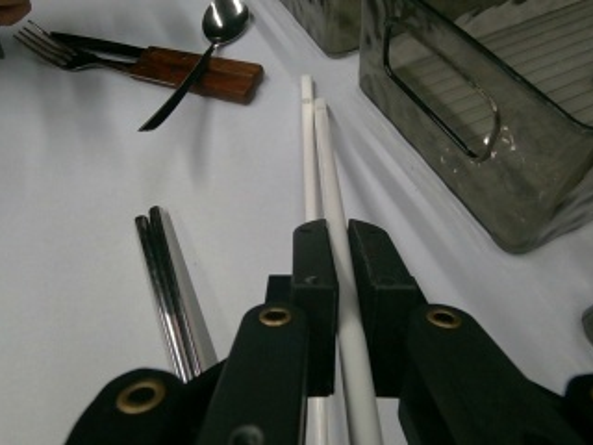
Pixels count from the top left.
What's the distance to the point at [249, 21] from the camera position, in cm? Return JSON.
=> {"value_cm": 32.4}
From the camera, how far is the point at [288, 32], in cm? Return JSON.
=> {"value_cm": 31.0}
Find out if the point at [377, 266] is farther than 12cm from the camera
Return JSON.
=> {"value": false}
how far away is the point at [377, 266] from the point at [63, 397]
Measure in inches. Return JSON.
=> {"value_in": 6.2}
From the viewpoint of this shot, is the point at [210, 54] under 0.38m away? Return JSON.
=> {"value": true}
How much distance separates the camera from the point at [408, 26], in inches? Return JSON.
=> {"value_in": 7.3}
